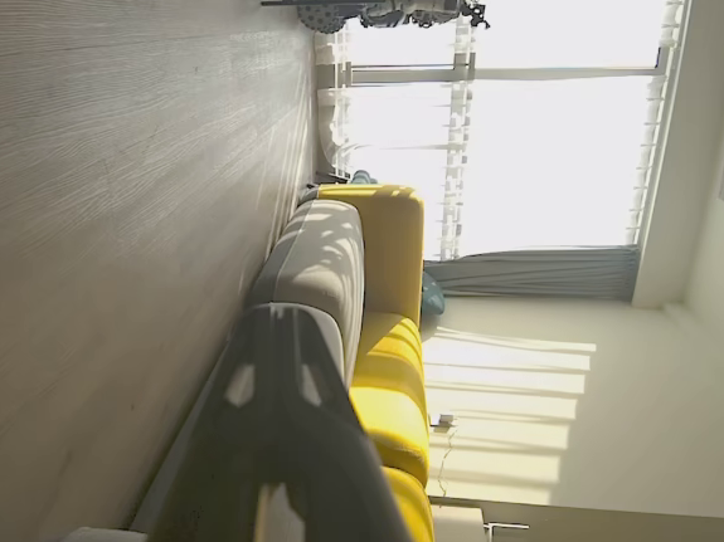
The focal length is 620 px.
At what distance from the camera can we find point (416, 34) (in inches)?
144.99

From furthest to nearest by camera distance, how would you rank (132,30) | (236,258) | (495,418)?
(495,418) → (236,258) → (132,30)

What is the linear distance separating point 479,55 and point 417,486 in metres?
2.682

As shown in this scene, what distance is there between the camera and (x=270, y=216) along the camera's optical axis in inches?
94.96

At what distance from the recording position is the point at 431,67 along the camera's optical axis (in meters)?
3.758

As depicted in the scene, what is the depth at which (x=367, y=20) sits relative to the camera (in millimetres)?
3165

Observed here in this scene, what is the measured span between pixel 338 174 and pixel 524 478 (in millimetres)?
2097

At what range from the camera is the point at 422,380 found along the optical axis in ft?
8.590

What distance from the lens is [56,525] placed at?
854 mm

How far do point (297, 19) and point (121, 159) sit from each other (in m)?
2.211

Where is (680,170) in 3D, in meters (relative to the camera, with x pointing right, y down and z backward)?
(1.951, -0.627, -3.979)

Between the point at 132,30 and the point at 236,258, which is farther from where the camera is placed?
the point at 236,258

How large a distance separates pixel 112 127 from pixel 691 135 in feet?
12.526

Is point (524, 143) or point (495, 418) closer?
point (495, 418)

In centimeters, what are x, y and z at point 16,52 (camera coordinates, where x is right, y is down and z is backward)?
(-43.6, -27.8, -72.5)

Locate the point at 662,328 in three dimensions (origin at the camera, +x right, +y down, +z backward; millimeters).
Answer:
(1879, 361, -4088)

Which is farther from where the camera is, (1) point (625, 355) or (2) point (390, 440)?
(1) point (625, 355)

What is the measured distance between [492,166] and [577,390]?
1.507 m

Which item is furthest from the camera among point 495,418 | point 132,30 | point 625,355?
point 625,355

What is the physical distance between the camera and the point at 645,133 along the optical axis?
4040 millimetres

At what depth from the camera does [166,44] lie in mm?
1246

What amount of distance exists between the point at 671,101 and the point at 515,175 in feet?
3.232

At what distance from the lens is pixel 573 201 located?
4.144m
